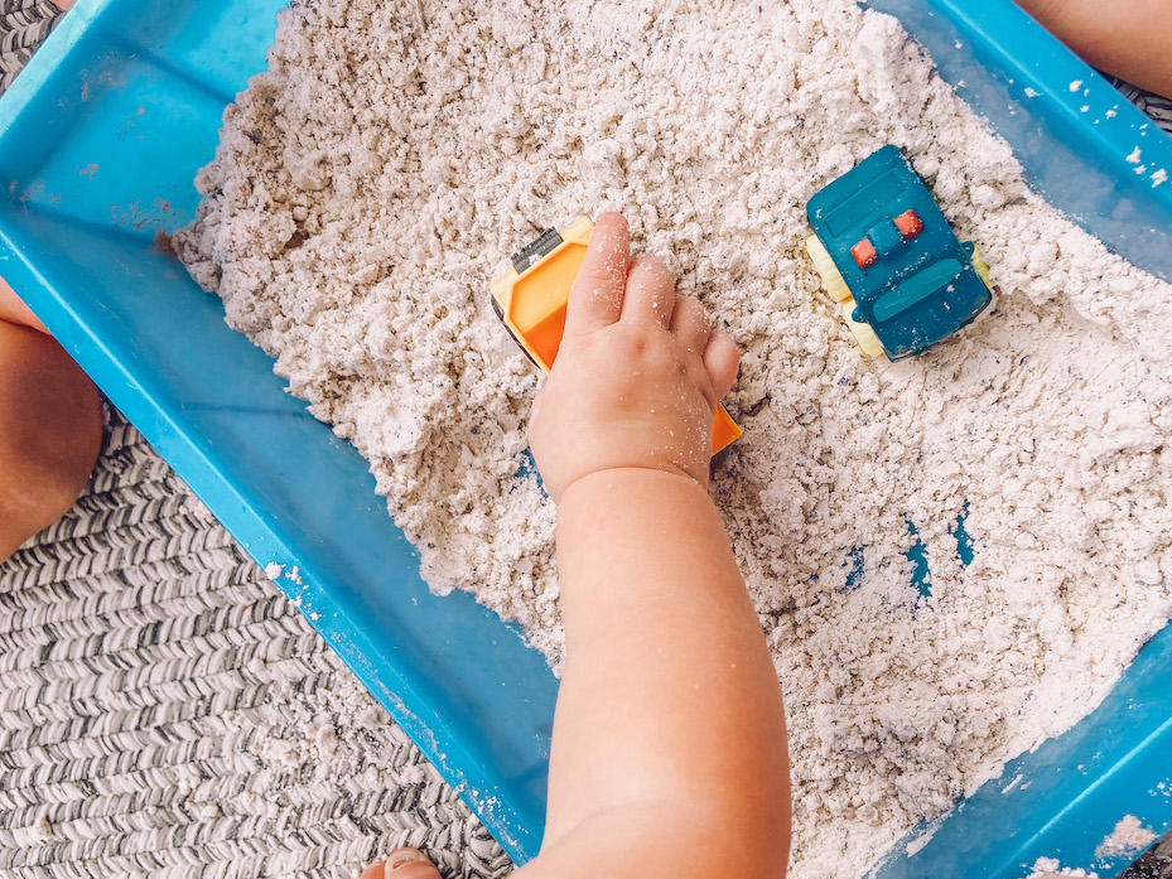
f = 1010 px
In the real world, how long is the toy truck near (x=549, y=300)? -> 10.6 cm
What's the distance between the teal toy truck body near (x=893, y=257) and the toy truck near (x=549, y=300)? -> 12.9 cm
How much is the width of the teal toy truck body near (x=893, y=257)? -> 5.1 cm
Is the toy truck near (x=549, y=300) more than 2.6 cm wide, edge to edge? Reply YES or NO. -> YES
